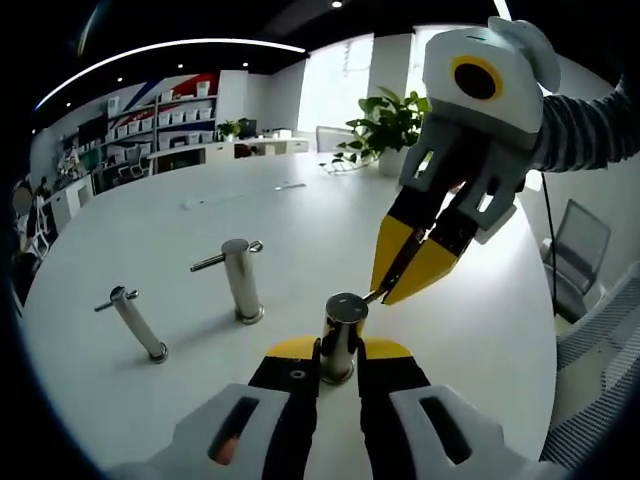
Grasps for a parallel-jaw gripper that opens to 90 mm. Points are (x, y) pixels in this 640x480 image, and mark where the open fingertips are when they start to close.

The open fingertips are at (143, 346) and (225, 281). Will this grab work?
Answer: No

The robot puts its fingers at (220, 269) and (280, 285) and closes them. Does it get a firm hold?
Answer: Yes

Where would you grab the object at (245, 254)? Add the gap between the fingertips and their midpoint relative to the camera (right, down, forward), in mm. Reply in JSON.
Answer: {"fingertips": [[182, 311], [274, 260]], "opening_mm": 84, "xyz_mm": [-72, 28, 136]}

